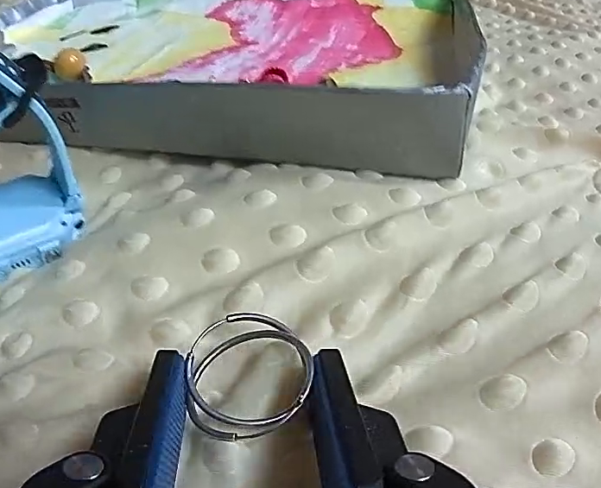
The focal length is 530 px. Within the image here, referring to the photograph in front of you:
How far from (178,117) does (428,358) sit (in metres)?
0.128

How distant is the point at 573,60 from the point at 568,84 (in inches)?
1.53

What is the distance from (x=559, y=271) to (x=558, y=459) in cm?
6.0

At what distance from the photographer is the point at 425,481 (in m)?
0.076

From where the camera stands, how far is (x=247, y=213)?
17.1 centimetres

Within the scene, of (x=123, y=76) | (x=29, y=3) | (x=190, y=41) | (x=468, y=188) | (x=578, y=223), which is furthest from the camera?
(x=29, y=3)

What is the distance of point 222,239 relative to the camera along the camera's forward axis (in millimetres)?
163

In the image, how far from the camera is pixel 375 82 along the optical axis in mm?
259

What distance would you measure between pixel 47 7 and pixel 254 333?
16.37 inches

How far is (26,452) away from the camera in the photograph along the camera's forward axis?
10.2 cm

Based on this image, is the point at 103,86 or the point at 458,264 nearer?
the point at 458,264

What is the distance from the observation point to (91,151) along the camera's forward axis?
0.221m

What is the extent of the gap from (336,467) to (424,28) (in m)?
0.314

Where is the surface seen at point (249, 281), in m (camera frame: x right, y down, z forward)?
(-0.014, 0.010, 0.147)

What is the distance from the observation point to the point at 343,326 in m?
0.135

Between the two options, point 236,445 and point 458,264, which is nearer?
point 236,445

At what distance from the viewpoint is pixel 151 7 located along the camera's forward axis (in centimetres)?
40.0

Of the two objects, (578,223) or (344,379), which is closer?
(344,379)

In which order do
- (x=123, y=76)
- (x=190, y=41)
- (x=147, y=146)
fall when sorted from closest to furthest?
(x=147, y=146)
(x=123, y=76)
(x=190, y=41)

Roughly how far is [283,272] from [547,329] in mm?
75

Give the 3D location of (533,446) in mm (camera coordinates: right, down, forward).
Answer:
(54, 46, 106)

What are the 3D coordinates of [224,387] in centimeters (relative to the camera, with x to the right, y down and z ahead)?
(-1.7, 3.4, 12.1)

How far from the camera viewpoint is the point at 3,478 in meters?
0.096
